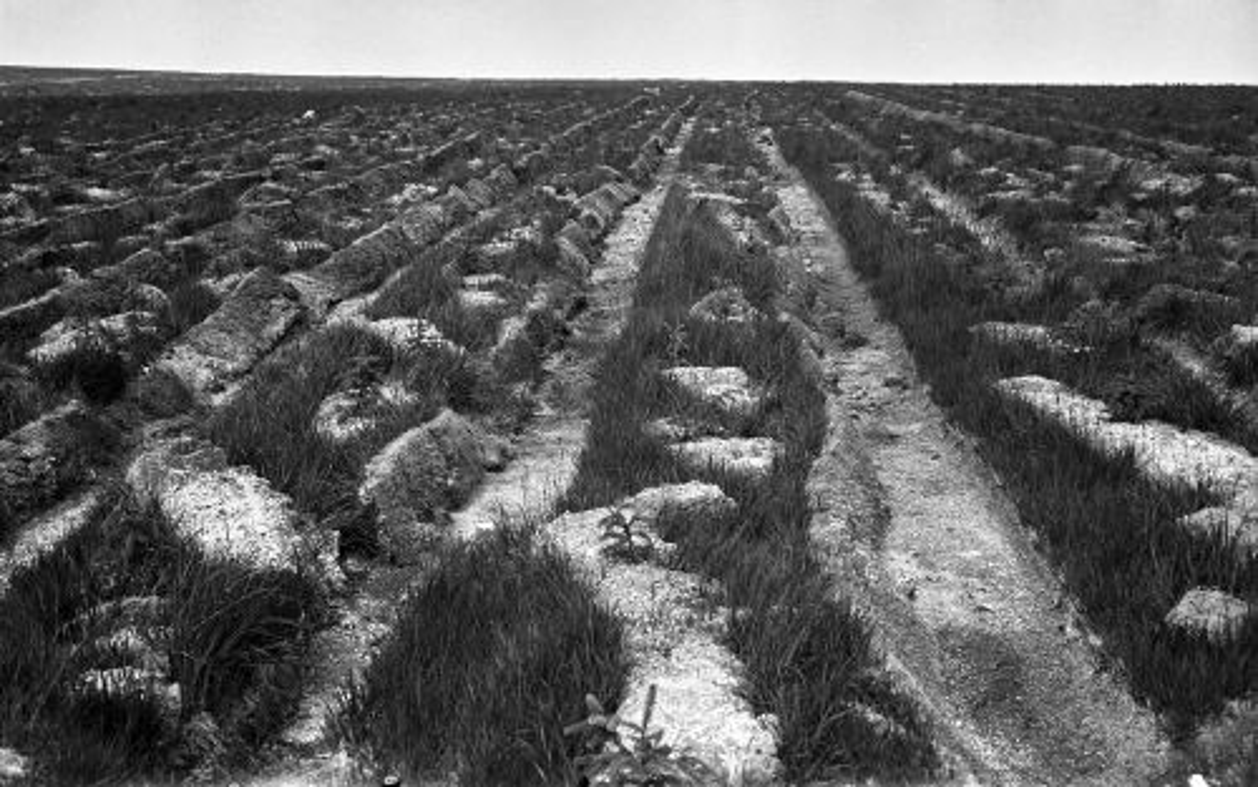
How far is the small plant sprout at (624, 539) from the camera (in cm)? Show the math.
Endpoints: (604, 538), (651, 538)
True size ≈ 16.8 cm
Size in pixels = 651 − 604 = 47 px
Focal length ≈ 1030 px
Depth = focal length × true size ÷ size in pixels = 1030 × 16.8 ÷ 47 = 368.2 cm
